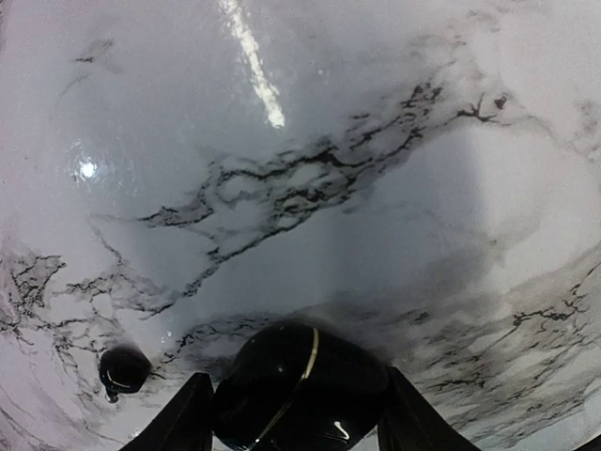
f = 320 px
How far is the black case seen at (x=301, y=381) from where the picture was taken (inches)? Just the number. 3
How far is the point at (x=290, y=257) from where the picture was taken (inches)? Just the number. 3
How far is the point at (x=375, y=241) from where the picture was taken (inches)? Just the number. 3
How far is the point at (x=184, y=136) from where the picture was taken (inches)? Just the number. 3
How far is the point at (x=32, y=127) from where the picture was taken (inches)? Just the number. 3
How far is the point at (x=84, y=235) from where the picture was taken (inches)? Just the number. 3
